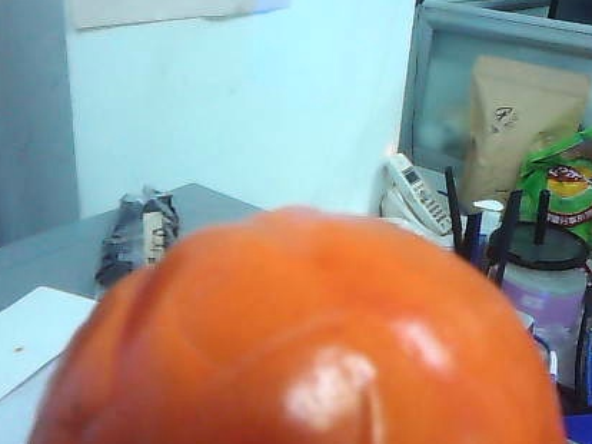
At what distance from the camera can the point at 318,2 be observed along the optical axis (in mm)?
808

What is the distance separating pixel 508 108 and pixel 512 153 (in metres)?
0.077

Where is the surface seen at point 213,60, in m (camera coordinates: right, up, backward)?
(-0.089, 0.176, -0.712)

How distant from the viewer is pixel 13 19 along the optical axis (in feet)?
2.043

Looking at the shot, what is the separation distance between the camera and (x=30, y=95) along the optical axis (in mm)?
643

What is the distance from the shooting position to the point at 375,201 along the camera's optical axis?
108.2 cm

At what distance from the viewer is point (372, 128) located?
1009 millimetres

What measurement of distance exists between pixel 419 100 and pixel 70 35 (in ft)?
2.531

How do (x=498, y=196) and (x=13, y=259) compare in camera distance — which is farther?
(x=498, y=196)

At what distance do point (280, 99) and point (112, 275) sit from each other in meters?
0.453

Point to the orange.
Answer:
(301, 378)

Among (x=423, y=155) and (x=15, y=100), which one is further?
(x=423, y=155)

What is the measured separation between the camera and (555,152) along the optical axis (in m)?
0.911

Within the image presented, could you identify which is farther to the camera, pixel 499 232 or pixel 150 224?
pixel 499 232

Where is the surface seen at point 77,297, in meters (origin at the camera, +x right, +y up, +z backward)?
(-0.122, -0.042, -0.388)

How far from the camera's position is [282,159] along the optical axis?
2.820 ft

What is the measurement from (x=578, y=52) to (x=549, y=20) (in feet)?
0.241

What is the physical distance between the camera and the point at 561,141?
0.911 metres
